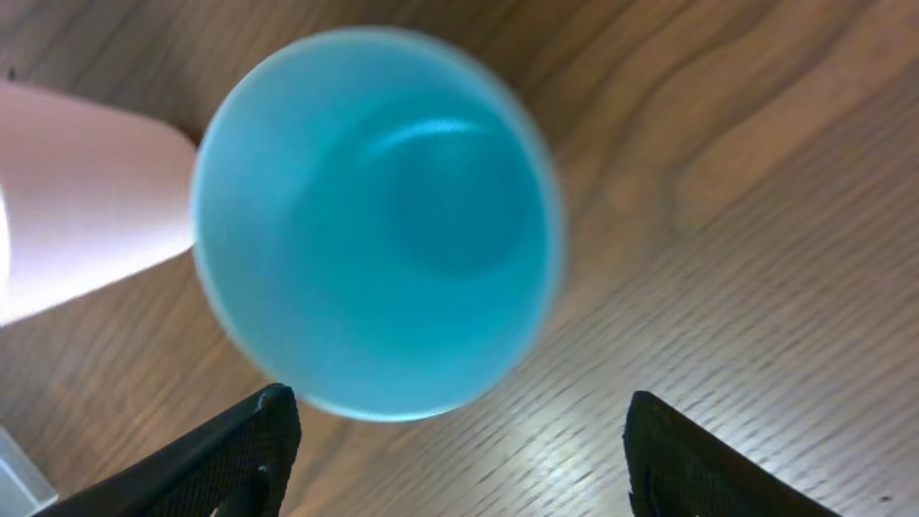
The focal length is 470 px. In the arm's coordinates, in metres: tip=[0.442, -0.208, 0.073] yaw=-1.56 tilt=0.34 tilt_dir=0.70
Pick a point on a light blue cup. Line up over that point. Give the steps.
Light blue cup: pixel (375, 196)
Where the gripper would land: (457, 419)
Offset right in the image ≈ -0.045 m
Offset up in the image ≈ 0.043 m
Image right, in the arm's axes = (cos(yaw), sin(yaw)) = (cos(-1.56), sin(-1.56)) = (0.011, -1.000)
Image up, in the arm's axes = (-sin(yaw), cos(yaw)) = (1.000, 0.011)
Move = offset right × image right + offset up × image up = -0.045 × (0.011, -1.000) + 0.043 × (1.000, 0.011) = (0.043, 0.045) m
Target = tip + move = (0.442, -0.208) + (0.043, 0.045) = (0.485, -0.163) m
Length of the move = √(0.043² + 0.045²) = 0.062 m
Already lined up (within 0.02 m)? 0.062 ≥ 0.02, so no
